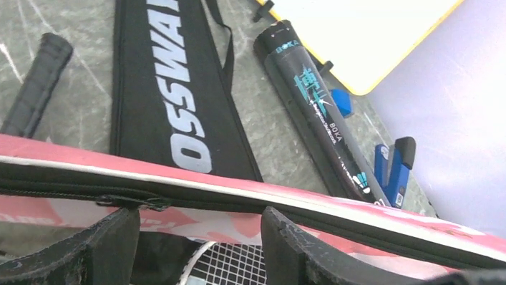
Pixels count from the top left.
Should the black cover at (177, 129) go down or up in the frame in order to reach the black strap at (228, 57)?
up
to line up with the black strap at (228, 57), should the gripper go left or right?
right
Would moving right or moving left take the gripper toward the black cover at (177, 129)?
left
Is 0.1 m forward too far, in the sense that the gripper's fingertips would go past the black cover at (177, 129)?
no
